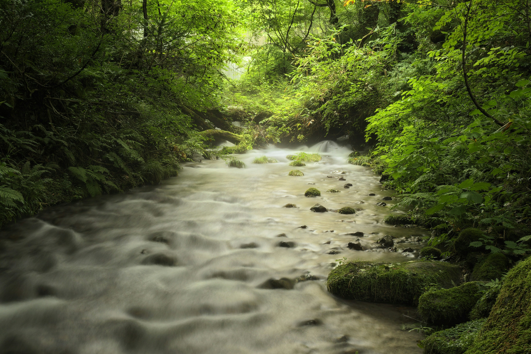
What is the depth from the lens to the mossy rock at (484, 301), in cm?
324.4
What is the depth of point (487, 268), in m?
3.803
